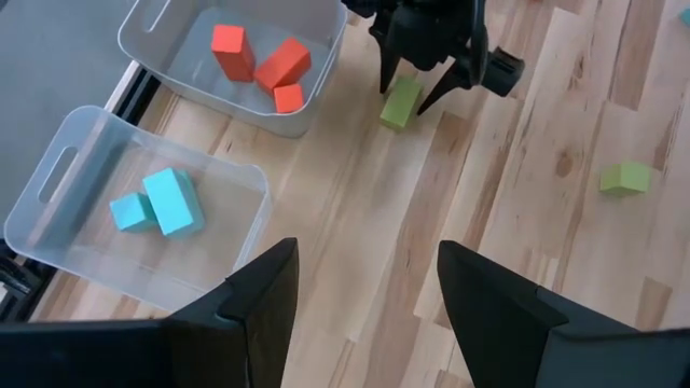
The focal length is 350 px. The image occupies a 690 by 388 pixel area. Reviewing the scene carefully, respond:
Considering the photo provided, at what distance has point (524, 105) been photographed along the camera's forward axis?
41.2cm

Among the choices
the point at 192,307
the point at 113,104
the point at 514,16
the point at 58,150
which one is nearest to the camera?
the point at 192,307

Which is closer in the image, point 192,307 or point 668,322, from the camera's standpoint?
point 192,307

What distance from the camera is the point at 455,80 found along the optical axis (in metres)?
0.353

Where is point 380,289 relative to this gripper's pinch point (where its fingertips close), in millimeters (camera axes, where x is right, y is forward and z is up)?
(24, 254, -77)

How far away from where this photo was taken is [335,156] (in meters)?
0.391

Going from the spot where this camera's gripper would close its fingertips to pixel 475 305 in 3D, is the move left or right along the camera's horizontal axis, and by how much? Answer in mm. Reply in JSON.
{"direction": "right", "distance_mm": 20}

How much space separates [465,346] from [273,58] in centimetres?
36.1

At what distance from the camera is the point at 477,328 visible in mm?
83

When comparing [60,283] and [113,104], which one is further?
[113,104]

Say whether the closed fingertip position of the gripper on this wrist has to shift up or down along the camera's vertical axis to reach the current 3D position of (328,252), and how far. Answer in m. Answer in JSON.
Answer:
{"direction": "down", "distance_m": 0.039}

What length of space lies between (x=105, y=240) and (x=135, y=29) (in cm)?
21.7

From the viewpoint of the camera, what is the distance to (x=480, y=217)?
38.3 centimetres

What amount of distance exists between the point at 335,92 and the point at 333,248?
180 millimetres

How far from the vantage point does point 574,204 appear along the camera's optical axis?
15.36 inches

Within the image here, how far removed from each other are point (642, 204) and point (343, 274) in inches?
13.72

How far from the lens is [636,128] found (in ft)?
1.347

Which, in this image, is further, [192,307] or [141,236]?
[141,236]

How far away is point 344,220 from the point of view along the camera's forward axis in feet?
1.235

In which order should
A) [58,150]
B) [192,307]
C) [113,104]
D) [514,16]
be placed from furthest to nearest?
1. [514,16]
2. [113,104]
3. [58,150]
4. [192,307]

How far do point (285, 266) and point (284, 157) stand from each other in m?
0.313

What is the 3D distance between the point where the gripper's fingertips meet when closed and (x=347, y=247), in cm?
26.4

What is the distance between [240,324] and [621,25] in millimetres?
577

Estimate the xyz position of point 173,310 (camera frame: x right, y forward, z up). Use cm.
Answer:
(-17.5, 34.9, -11.4)

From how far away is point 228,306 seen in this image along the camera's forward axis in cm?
6.5

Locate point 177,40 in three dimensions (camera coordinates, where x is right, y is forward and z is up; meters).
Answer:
(-0.196, 0.398, 0.181)

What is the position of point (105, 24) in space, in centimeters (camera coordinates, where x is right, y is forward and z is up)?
(-95.7, 136.4, 68.4)
